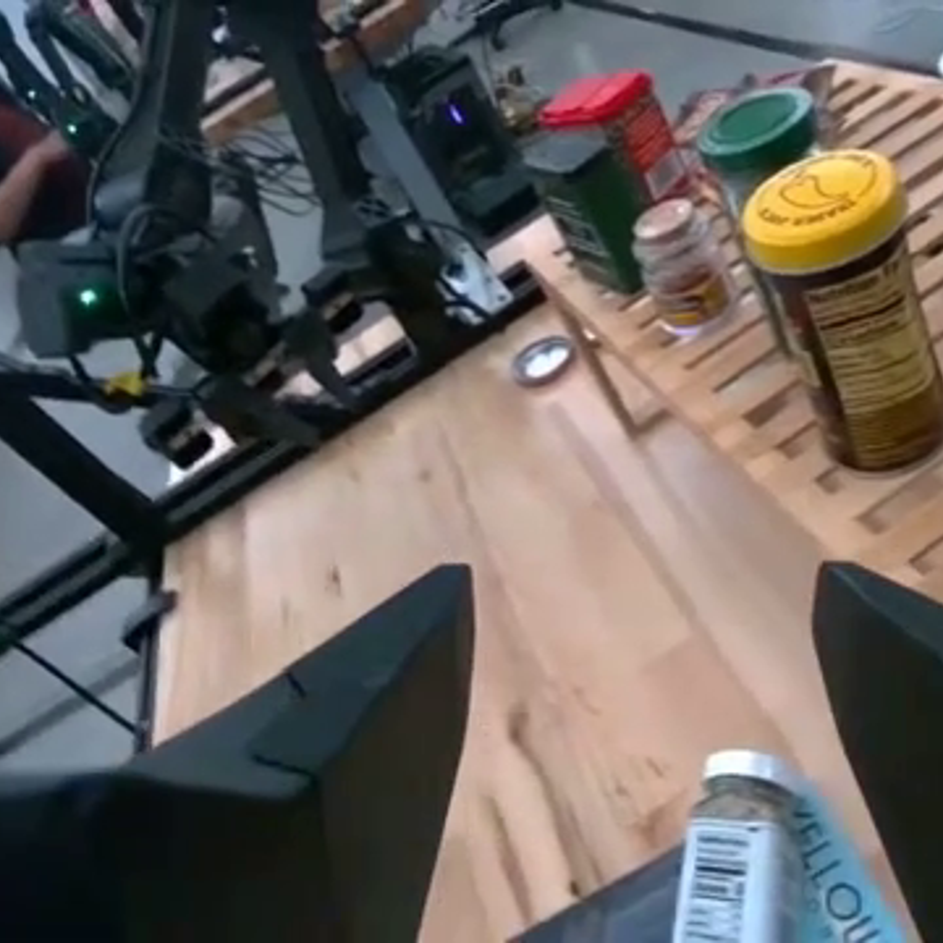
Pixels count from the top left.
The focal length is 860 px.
The approach depth from the fingertips to the yellow-capped jar located at (823, 213) is about 17.3 cm.
In the end effector's own frame, reaching the cap located at (760, 132) takes a move of 6.2 cm right, 6.2 cm up and 23.9 cm forward.
Relative to the gripper, the yellow-capped jar located at (823, 213) is on the right.
In the eye-in-hand camera, the up/down gap between the gripper's aim and the yellow-capped jar located at (823, 213) is 3.8 cm up.
